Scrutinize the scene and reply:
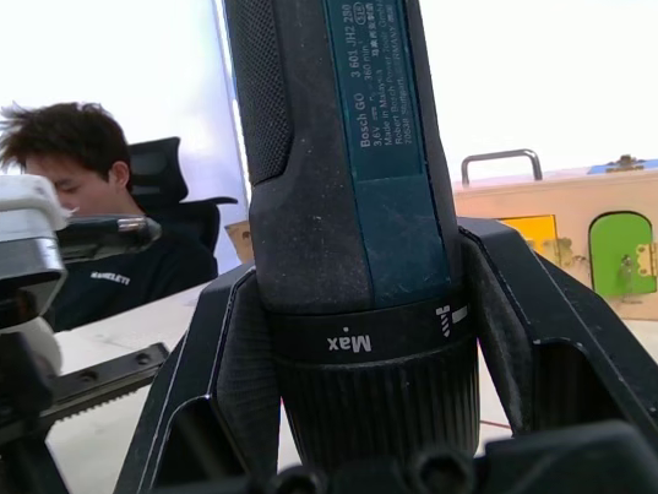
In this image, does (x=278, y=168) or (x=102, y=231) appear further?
(x=102, y=231)

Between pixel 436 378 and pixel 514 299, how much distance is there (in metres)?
0.021

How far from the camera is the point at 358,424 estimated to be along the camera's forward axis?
0.079 metres

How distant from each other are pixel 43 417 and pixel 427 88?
0.455ft

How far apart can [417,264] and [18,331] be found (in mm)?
123

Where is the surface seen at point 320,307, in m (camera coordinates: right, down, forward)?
(-0.001, 0.009, 0.076)

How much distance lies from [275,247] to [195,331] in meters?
0.018

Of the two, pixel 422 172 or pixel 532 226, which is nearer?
pixel 422 172

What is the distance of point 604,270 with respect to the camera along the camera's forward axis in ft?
1.373

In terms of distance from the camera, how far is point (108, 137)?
2.873 ft

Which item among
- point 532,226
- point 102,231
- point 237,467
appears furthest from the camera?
point 532,226

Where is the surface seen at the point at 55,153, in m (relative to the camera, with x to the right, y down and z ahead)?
(-0.492, -0.167, 0.840)

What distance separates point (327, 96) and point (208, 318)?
0.039 metres

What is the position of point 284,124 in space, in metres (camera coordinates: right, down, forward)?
(-0.007, -0.019, 0.073)

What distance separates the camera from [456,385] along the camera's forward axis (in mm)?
82

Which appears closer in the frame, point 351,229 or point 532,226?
point 351,229

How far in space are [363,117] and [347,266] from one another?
0.89 inches

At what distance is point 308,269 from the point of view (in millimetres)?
76

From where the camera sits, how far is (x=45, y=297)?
0.375 ft

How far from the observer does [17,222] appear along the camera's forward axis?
9.9cm

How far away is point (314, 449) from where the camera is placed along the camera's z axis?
8.4 centimetres

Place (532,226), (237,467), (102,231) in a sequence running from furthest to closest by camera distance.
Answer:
(532,226)
(102,231)
(237,467)

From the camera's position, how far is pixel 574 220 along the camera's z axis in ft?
1.395
